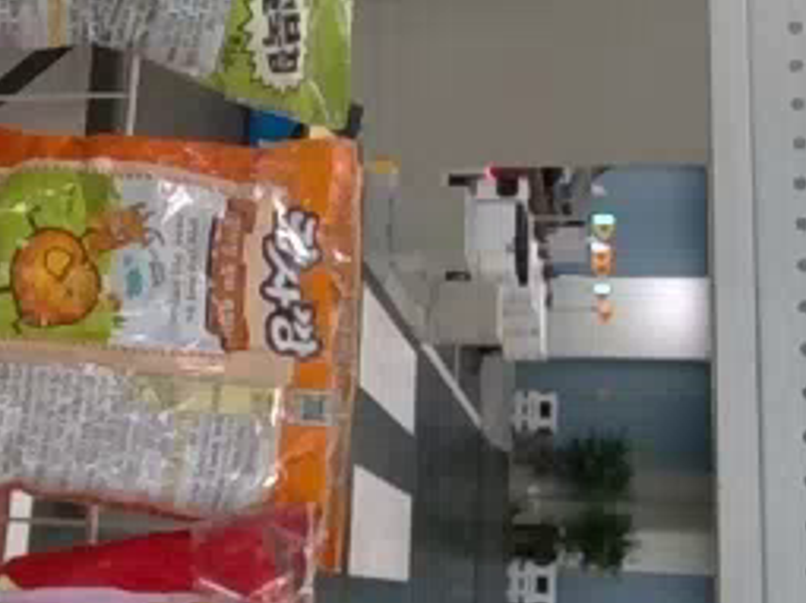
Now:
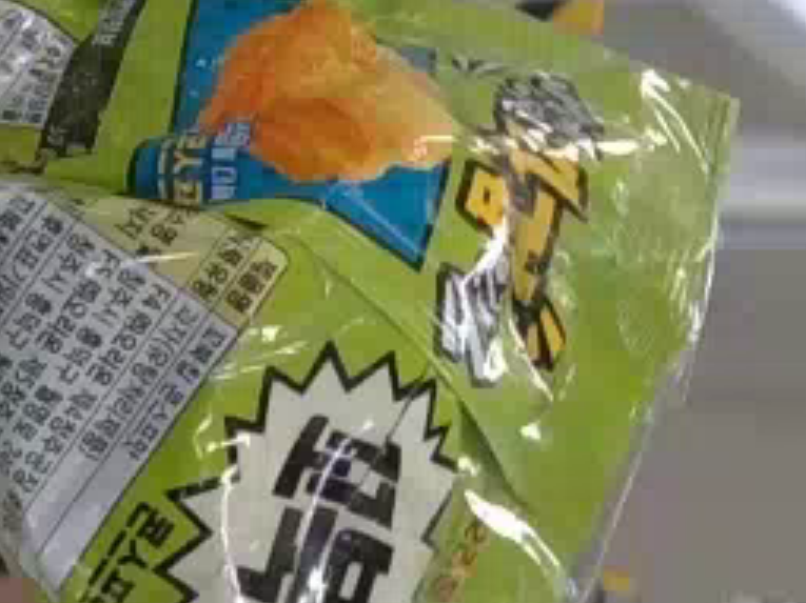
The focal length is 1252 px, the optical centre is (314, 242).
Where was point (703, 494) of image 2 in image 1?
[450, 78]
